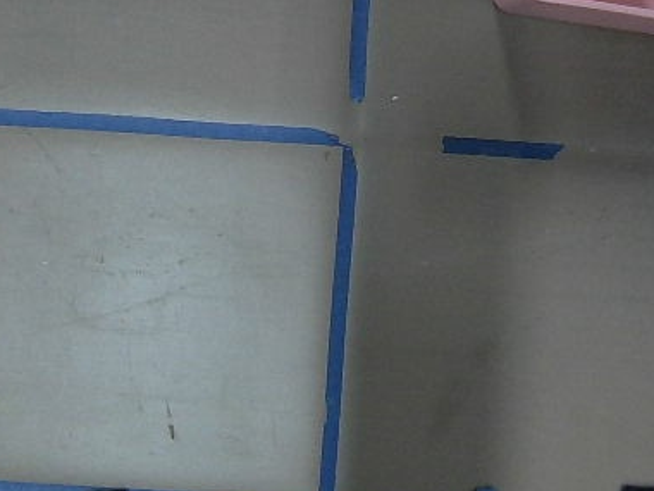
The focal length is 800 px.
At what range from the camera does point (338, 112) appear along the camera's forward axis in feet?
1.596

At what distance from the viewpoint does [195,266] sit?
50.0 cm

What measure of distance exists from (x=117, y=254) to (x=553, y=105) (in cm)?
28.5

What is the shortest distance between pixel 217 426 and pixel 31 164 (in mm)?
202

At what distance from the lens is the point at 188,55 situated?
48.0 cm

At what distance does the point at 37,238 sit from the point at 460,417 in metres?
0.291

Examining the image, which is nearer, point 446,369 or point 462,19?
point 462,19

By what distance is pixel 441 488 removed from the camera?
52.5 cm

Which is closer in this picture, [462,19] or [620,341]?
[462,19]

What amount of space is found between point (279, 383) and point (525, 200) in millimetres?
193

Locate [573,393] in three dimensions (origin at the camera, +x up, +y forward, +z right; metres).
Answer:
(-0.094, 0.517, 0.158)

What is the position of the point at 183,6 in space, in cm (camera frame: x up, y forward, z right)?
(14.4, 47.5, -8.7)

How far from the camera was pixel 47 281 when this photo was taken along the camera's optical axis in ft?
1.641

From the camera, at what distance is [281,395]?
1.687 feet

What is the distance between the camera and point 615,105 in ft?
1.603

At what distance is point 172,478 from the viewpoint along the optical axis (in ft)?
1.712

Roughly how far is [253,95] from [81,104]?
0.105 metres

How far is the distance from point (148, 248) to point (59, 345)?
8.5cm

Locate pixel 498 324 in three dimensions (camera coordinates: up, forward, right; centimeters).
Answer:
(-5.0, 50.9, 10.8)

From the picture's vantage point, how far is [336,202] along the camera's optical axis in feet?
1.624
